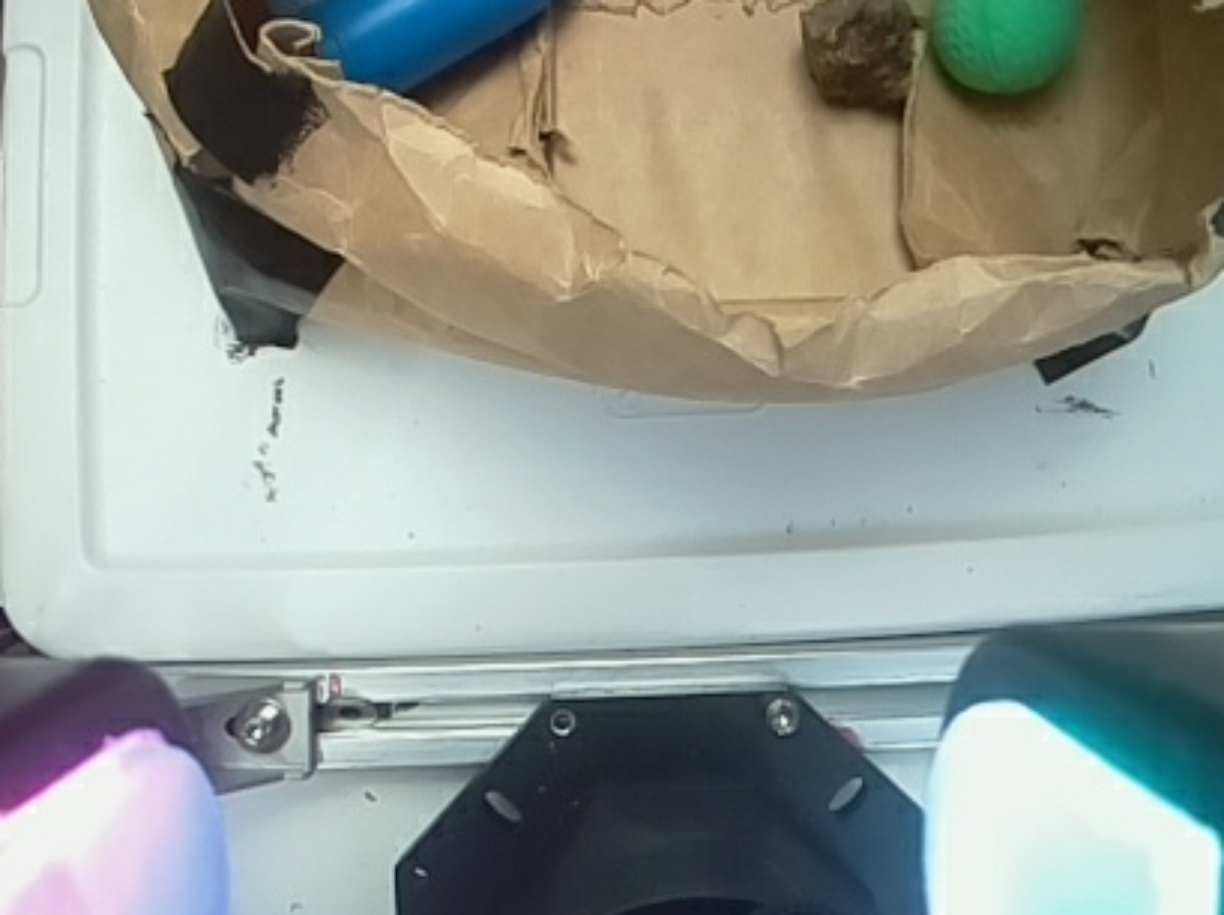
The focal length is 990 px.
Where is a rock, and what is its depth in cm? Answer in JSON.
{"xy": [857, 37], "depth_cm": 26.2}
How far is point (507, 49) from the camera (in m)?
0.292
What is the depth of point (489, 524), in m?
0.287
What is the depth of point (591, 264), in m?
0.167
